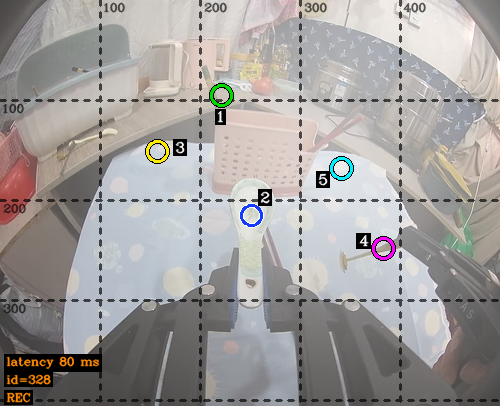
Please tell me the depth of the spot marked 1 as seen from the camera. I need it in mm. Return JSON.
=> {"value_mm": 637}
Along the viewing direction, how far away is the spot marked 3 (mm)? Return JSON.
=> {"value_mm": 410}
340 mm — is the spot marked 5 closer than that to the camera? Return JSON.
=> {"value": false}
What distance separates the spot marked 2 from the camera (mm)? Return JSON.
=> {"value_mm": 152}
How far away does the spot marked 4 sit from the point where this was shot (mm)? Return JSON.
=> {"value_mm": 152}
